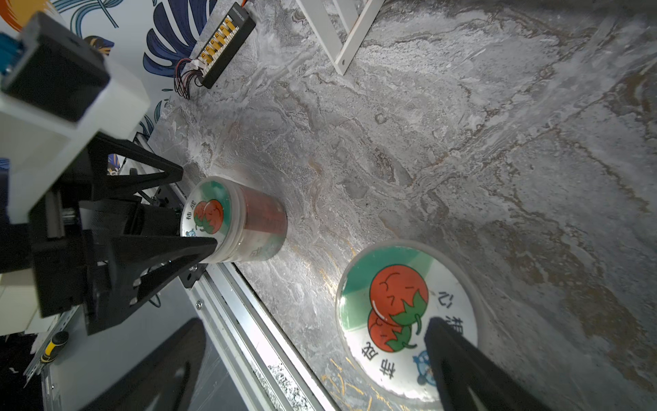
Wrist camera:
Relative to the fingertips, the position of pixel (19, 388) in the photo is lower.
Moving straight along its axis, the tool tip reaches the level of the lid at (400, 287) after 3.9 cm.
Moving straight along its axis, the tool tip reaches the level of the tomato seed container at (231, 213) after 12.4 cm.
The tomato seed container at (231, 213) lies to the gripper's left.
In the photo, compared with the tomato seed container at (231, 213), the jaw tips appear lower.
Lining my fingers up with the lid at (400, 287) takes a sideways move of 4.8 cm right.
